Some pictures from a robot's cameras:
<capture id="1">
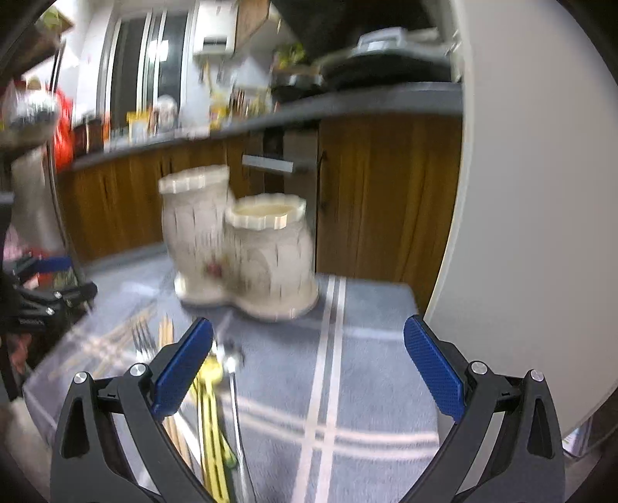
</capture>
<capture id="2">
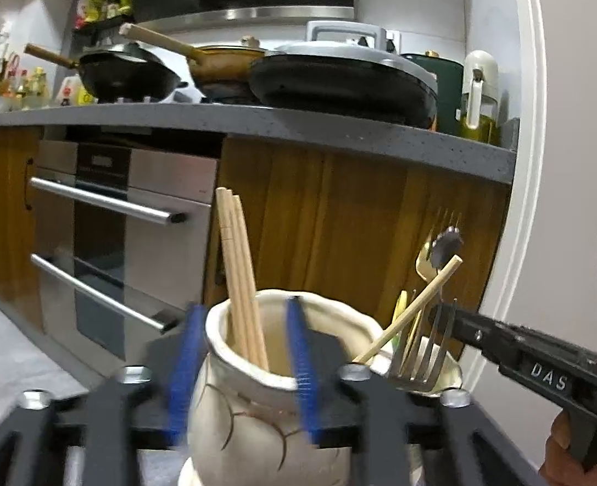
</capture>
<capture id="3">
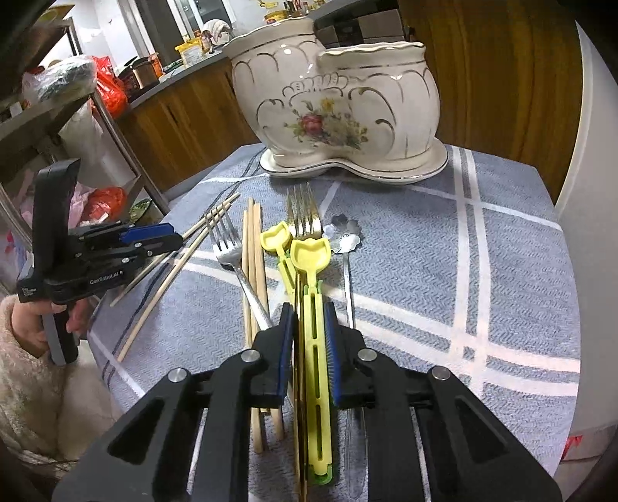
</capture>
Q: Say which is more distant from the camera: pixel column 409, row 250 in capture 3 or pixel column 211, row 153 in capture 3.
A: Pixel column 211, row 153 in capture 3
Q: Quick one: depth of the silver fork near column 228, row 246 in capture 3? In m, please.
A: 0.194 metres
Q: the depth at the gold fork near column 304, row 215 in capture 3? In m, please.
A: 0.177 metres
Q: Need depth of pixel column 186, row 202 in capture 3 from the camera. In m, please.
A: 0.280 metres
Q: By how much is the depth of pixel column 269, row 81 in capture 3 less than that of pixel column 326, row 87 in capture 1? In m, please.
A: 0.288 metres
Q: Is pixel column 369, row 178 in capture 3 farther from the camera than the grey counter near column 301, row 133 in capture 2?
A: No
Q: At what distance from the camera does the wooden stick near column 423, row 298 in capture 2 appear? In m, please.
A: 0.127 metres
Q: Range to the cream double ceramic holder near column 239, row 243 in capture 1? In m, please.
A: 0.207 metres
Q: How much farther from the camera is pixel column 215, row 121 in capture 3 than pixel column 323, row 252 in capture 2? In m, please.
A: 0.754 metres
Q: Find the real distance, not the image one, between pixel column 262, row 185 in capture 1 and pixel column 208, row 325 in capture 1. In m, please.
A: 0.923 metres
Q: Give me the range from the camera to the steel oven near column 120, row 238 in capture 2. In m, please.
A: 0.625 metres
